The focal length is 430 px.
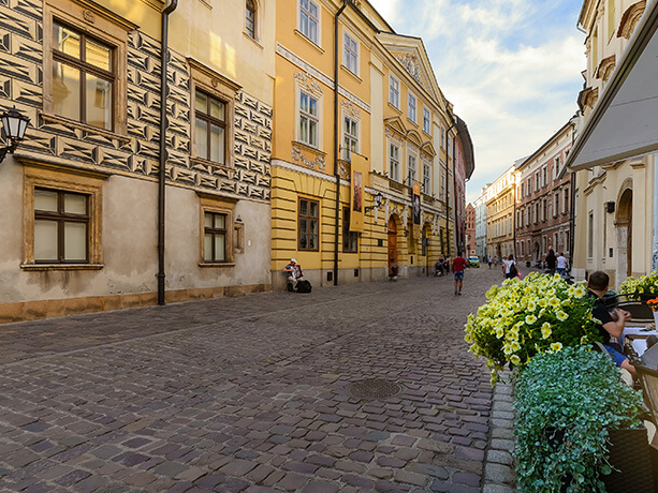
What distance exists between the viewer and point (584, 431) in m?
1.69

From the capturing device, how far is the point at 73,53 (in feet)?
33.7

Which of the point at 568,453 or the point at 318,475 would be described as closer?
the point at 568,453

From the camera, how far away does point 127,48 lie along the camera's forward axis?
11.2m

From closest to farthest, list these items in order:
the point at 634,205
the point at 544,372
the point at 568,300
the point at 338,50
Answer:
the point at 544,372 → the point at 568,300 → the point at 634,205 → the point at 338,50

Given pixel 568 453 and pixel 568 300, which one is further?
pixel 568 300

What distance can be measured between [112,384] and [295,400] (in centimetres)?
215

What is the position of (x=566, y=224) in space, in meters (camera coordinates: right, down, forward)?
(18.56, -1.72, 32.24)

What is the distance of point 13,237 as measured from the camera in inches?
353

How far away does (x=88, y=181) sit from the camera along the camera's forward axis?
10252 millimetres

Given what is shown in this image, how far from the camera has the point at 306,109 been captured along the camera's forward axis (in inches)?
704

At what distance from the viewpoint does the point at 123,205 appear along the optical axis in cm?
1106

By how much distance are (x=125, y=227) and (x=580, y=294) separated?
420 inches

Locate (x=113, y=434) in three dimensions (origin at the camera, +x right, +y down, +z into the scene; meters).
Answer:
(-1.75, 1.54, 3.77)

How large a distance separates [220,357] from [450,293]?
1239 centimetres

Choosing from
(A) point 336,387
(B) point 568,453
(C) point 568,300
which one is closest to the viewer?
(B) point 568,453

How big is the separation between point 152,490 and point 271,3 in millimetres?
16641

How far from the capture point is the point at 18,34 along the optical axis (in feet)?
29.7

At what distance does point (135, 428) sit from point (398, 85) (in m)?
25.7

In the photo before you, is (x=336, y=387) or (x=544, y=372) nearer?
(x=544, y=372)

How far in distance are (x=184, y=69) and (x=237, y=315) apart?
7446mm

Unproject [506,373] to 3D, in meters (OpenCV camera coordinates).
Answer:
(2.45, 1.75, 5.82)

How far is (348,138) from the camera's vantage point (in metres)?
20.7
